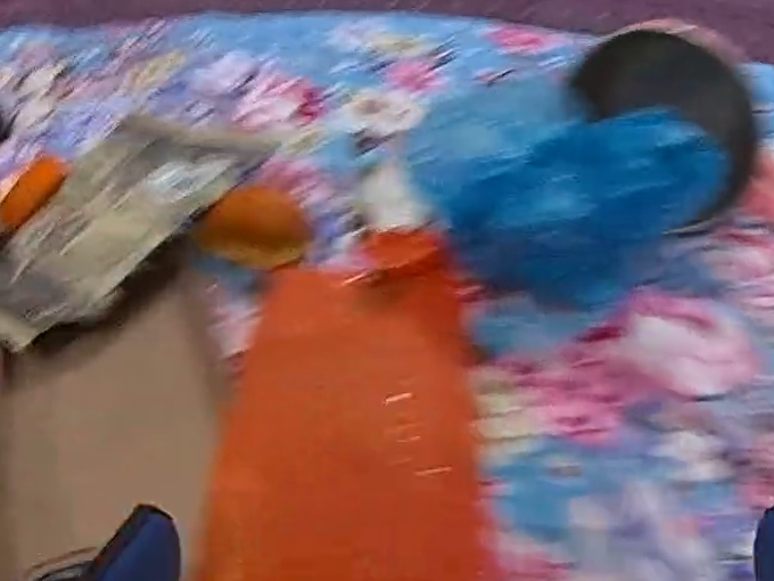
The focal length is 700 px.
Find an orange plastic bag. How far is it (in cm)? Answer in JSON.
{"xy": [344, 538], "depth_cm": 14.3}
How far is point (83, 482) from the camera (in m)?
0.165
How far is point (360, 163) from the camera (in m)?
0.293
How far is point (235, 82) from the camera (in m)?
0.358
